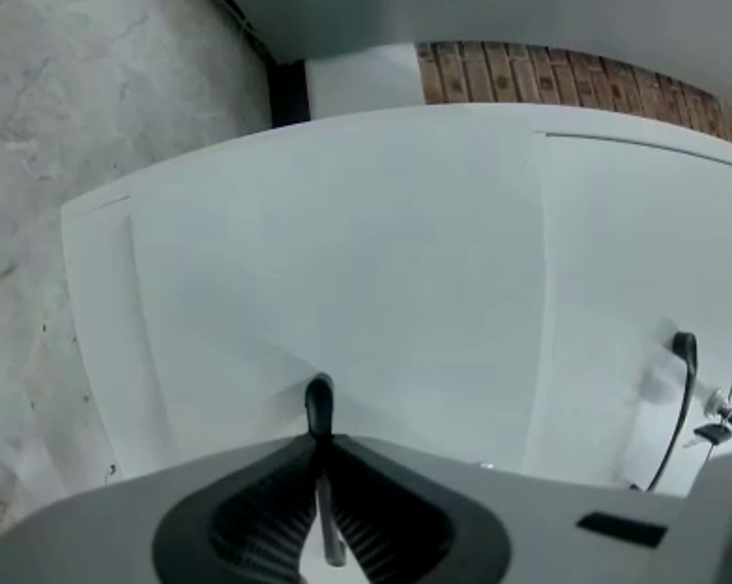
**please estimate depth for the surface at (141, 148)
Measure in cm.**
19.4 cm

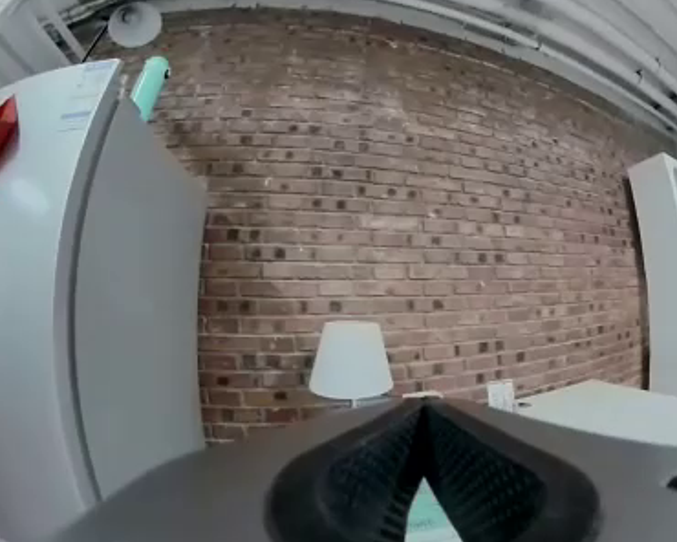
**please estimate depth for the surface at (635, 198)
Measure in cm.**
89.1 cm

